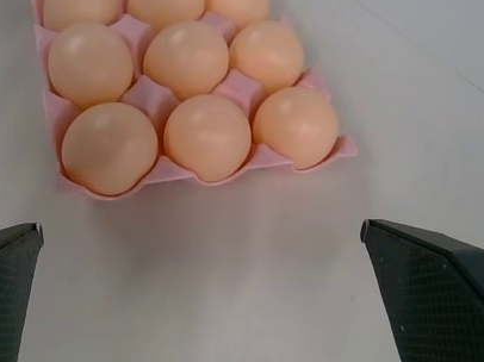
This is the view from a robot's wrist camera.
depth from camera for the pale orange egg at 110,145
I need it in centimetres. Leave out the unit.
18.3
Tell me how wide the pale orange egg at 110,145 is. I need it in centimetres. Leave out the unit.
3.6
